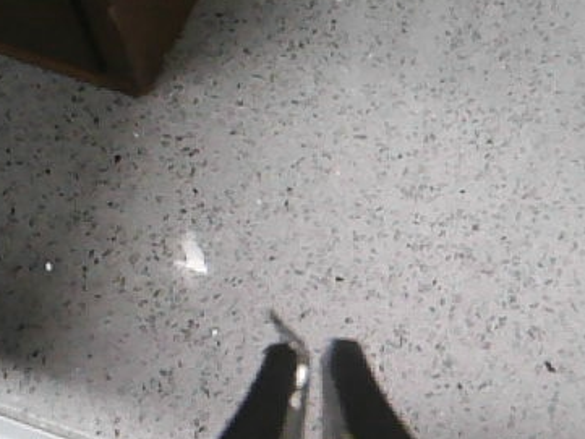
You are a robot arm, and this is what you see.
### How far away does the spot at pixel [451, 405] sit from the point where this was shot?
The spot at pixel [451, 405] lies at roughly 25 centimetres from the camera.

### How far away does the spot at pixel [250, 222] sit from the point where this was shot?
The spot at pixel [250, 222] lies at roughly 28 centimetres from the camera.

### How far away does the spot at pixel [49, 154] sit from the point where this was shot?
The spot at pixel [49, 154] lies at roughly 29 centimetres from the camera.

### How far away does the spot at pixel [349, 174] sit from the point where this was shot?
The spot at pixel [349, 174] lies at roughly 28 centimetres from the camera.

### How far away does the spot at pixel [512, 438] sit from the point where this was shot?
The spot at pixel [512, 438] lies at roughly 25 centimetres from the camera.

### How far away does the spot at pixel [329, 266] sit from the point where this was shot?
The spot at pixel [329, 266] lies at roughly 27 centimetres from the camera.

